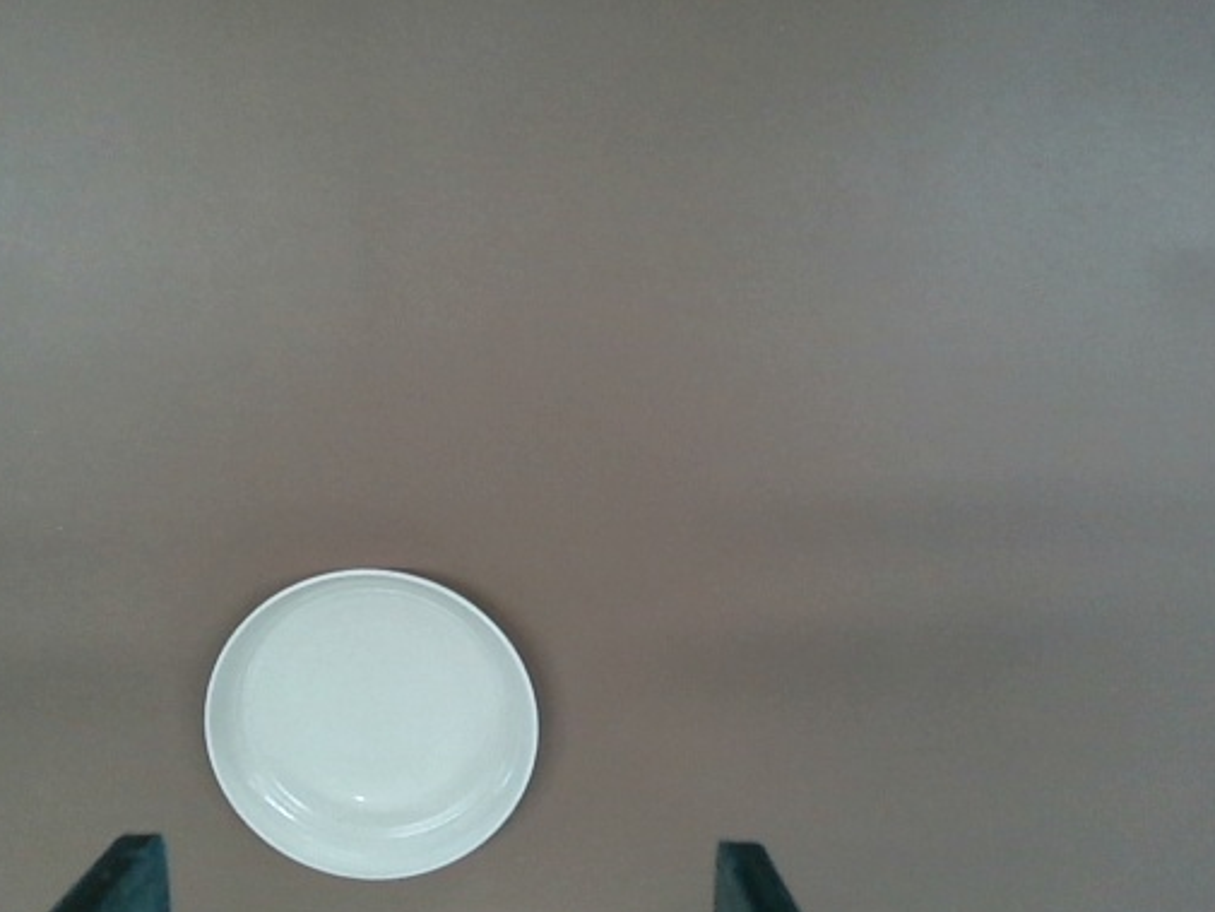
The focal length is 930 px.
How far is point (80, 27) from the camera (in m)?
0.498
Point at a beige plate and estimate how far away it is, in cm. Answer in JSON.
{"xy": [371, 723], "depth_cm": 57.5}
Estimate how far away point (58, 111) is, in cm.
50.7
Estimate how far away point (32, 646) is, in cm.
57.3
